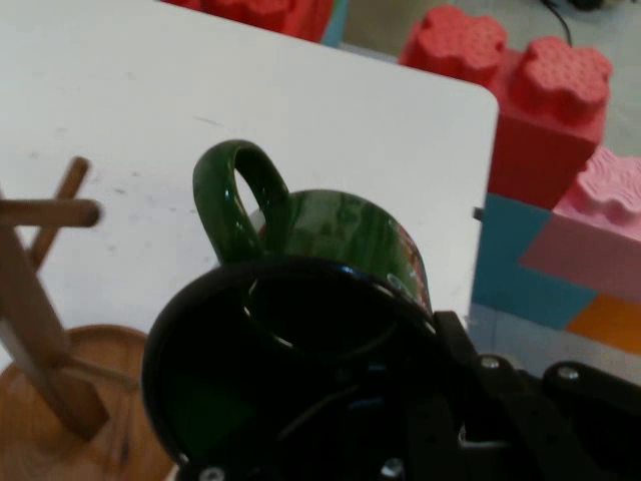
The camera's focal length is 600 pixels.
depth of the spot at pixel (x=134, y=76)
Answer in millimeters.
655 millimeters

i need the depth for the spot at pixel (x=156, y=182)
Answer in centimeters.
57.8 centimeters

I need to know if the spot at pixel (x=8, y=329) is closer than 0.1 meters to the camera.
nope

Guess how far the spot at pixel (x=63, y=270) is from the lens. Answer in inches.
20.4 inches

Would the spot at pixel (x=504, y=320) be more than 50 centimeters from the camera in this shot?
yep

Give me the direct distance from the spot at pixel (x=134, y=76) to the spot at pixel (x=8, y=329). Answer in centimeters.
43.1 centimeters

